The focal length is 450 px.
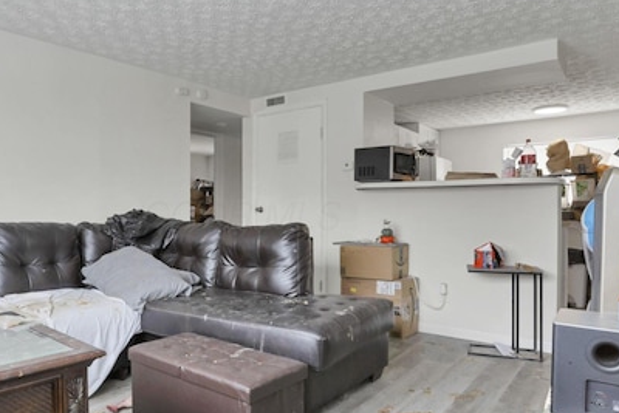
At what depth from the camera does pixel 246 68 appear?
421 centimetres

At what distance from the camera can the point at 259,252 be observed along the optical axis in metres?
3.03

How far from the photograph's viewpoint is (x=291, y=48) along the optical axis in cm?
373

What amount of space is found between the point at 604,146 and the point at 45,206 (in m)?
6.94

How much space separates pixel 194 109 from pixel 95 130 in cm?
143

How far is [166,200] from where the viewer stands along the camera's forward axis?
4321mm

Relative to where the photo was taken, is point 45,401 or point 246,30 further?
point 246,30

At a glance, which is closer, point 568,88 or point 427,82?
point 427,82

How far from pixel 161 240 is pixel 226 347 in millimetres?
1592

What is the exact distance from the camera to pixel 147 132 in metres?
4.15

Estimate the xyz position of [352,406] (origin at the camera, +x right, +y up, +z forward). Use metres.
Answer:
(0.21, -1.04, 2.41)

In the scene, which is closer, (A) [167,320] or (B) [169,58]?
(A) [167,320]

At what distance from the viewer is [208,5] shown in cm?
288

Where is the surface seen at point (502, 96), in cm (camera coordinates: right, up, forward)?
(203, 119, 531)

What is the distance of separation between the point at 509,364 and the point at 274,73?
3093 mm

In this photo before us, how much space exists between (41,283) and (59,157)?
119cm

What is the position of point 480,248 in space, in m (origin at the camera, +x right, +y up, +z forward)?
(1.34, -0.34, 3.91)

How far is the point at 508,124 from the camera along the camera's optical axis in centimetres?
721

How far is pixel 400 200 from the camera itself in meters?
4.46

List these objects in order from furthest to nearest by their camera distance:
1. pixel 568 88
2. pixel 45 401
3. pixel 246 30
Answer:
pixel 568 88
pixel 246 30
pixel 45 401

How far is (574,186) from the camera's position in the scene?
5.57m

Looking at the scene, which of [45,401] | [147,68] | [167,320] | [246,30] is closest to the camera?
[45,401]

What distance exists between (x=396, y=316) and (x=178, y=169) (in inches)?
97.0
